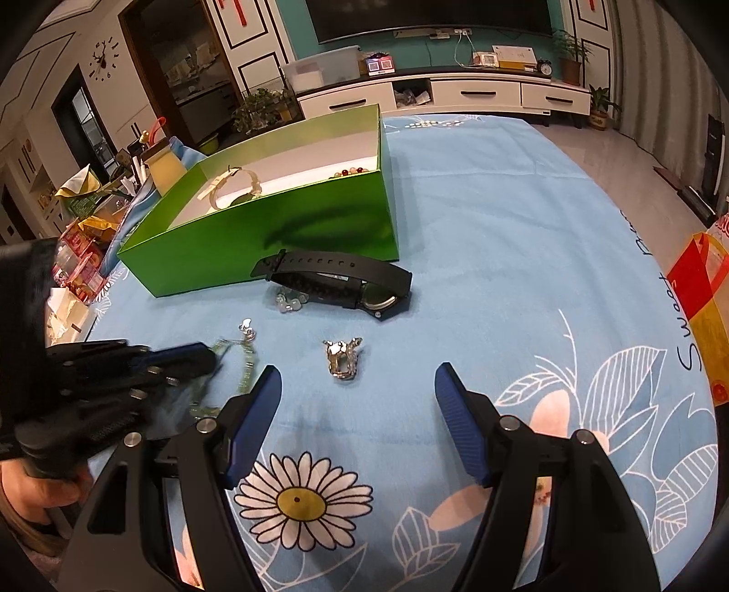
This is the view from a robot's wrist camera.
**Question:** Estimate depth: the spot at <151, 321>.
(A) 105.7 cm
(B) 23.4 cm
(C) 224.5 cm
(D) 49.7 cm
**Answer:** (B) 23.4 cm

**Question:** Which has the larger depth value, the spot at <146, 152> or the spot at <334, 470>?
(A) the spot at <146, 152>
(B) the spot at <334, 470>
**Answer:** (A) the spot at <146, 152>

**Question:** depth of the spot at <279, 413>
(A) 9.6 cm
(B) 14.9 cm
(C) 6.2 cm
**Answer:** (B) 14.9 cm

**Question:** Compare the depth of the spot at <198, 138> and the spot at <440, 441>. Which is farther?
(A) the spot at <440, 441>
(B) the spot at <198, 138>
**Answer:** (B) the spot at <198, 138>

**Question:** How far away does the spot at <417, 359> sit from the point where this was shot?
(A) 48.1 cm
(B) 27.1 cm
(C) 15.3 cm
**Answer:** (C) 15.3 cm

